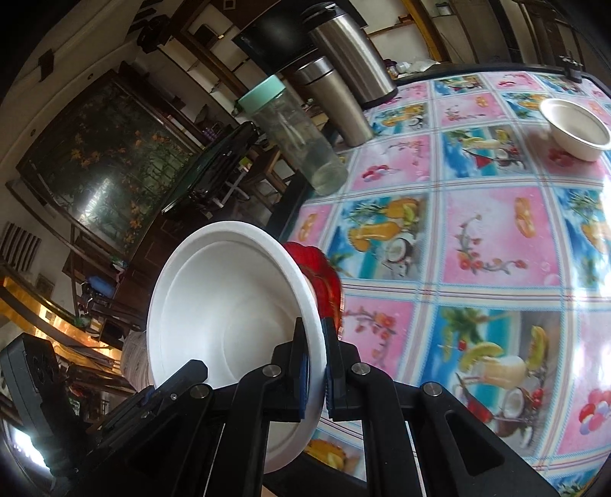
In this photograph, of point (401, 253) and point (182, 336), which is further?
point (401, 253)

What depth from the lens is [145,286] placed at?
7.172ft

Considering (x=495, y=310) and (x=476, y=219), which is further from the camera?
(x=476, y=219)

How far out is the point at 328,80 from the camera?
311 millimetres

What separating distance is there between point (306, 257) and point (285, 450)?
198 mm

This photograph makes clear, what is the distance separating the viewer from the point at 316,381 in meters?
0.09

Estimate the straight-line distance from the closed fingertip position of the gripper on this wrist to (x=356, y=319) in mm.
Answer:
115

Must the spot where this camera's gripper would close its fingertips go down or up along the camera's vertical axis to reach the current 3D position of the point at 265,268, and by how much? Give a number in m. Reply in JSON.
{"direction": "up", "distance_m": 0.033}

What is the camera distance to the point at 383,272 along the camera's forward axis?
0.24m

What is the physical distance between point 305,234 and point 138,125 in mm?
3383

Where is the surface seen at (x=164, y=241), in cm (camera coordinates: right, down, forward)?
(-179.5, -25.9, 245.2)

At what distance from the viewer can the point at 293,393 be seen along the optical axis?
71 mm

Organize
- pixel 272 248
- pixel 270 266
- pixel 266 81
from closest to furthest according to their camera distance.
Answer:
1. pixel 272 248
2. pixel 270 266
3. pixel 266 81

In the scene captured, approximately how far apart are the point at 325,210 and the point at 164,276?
0.26 meters

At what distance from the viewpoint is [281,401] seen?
2.68 inches

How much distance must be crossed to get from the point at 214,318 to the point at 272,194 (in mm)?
2163

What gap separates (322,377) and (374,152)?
0.39 meters

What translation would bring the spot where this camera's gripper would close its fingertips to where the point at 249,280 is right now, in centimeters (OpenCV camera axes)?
(-4.3, -2.5, 2.5)

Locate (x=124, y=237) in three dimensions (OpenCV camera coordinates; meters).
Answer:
(-2.236, -0.303, 2.127)

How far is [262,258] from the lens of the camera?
5.28 inches

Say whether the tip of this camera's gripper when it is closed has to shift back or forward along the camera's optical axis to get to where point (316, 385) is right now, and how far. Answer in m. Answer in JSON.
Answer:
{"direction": "back", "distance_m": 0.042}

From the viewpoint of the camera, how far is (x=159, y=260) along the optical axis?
239.3cm

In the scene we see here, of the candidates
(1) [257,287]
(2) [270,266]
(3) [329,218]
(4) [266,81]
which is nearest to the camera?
(2) [270,266]

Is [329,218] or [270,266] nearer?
[270,266]

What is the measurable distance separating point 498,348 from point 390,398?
0.15 m

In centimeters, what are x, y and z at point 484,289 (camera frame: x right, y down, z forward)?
(15.4, 2.4, 16.8)

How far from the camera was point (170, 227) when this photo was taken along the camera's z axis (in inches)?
98.68
